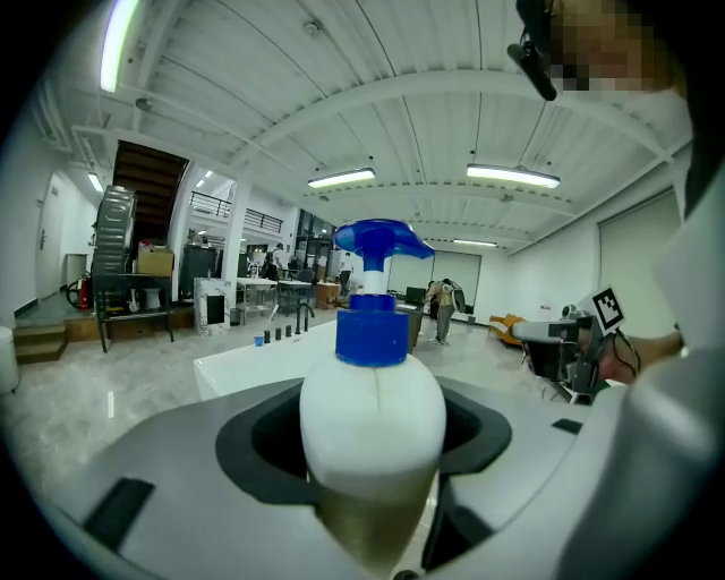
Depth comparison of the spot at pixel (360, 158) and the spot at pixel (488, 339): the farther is the spot at pixel (488, 339).
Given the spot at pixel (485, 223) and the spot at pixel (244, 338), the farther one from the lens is the spot at pixel (485, 223).
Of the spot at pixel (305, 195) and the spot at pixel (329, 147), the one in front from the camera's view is the spot at pixel (329, 147).
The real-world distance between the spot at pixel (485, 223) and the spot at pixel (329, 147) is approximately 387 cm.
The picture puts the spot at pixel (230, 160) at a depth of 202 cm.
